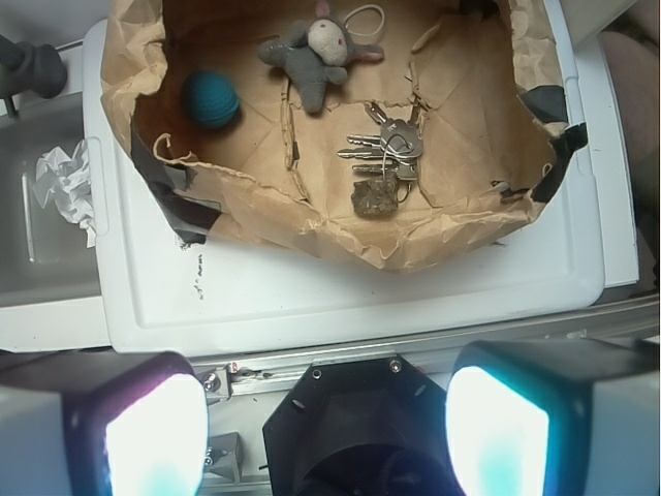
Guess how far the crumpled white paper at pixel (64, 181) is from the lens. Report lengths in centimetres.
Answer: ~30.4 centimetres
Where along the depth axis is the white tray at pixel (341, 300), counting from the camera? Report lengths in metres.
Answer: ~0.271 metres
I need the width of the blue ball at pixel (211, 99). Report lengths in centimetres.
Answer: ~4.0 centimetres
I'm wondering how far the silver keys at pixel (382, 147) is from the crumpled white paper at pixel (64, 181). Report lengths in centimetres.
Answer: ~29.0 centimetres
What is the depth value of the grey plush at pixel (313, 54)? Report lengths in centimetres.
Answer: ~24.0 centimetres
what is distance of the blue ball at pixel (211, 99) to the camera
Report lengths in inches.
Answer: ~9.4 inches
